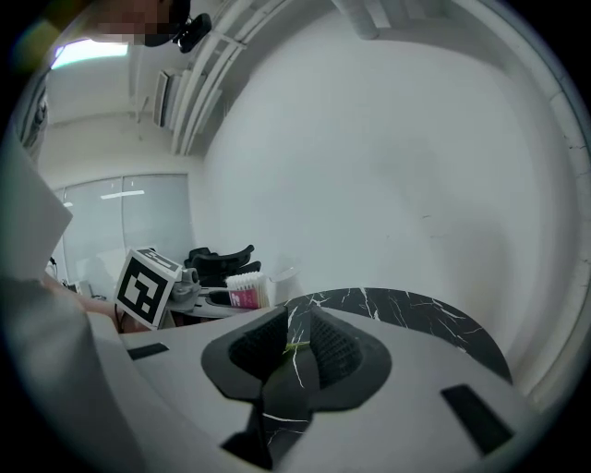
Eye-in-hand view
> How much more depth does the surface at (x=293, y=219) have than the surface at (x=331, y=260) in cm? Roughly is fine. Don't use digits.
Fifteen centimetres.
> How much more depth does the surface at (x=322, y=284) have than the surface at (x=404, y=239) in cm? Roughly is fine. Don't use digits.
Thirty-three centimetres.
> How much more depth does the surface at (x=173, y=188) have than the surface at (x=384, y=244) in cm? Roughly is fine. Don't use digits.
One hundred thirty-two centimetres.
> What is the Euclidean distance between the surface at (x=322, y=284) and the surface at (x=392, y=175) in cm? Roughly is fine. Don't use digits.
Sixty-eight centimetres.
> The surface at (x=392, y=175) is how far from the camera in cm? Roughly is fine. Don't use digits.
Forty-eight centimetres.
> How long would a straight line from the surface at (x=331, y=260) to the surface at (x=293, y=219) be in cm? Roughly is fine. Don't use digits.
Thirty-six centimetres.
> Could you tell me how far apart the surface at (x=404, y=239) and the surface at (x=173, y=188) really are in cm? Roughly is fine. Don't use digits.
Three hundred four centimetres.
